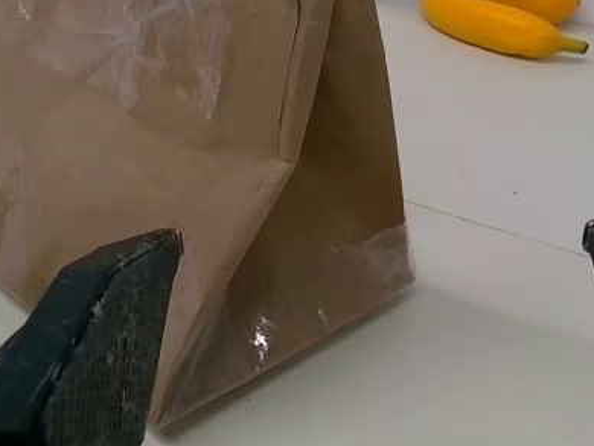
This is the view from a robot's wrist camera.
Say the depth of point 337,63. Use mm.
Approximately 159 millimetres
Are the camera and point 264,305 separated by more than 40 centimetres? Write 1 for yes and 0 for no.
0
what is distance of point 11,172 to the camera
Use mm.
Approximately 212 millimetres
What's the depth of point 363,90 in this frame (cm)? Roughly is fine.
Approximately 17 centimetres
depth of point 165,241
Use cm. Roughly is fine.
Approximately 10 centimetres
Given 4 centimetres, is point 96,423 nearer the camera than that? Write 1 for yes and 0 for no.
0
